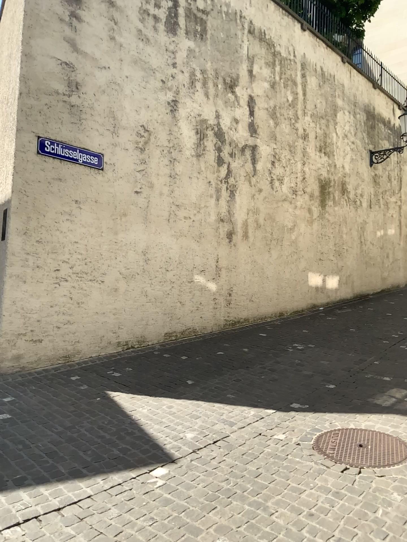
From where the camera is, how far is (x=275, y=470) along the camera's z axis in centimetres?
313

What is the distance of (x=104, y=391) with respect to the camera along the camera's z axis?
15.0 ft

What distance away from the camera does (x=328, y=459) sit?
3299 millimetres

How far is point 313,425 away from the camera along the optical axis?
156 inches

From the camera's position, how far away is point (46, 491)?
9.30 ft

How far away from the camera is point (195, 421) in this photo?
13.3ft

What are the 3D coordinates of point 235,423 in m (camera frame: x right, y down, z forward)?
(0.28, 1.37, 4.02)

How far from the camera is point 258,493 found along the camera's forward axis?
283 centimetres

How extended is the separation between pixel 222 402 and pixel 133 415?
37.9 inches

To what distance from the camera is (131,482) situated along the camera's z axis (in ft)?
9.71

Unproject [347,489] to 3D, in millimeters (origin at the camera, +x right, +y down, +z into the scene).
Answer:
(921, 1413, 2906)

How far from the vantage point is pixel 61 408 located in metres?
4.11

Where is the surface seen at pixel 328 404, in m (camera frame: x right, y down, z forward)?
(1.23, 1.34, 4.48)

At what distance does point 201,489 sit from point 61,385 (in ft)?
7.77
